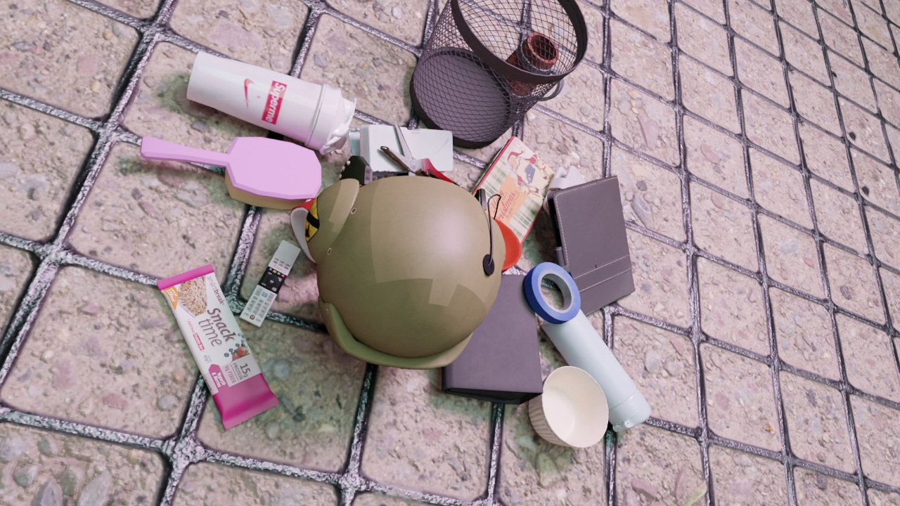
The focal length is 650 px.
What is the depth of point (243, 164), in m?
0.839
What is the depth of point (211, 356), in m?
0.768
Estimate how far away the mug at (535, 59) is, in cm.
115.8
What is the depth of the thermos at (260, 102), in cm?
90.5
